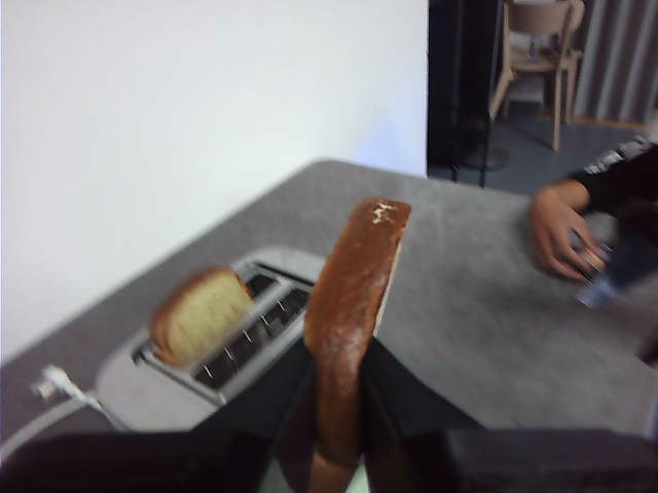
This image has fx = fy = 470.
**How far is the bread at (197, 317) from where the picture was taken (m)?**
0.44 metres.

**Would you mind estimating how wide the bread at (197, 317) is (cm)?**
6 centimetres.

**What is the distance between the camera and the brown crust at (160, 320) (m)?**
0.41 metres.

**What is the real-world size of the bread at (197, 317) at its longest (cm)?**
10 centimetres.

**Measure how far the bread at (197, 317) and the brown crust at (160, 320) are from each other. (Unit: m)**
0.04 metres.

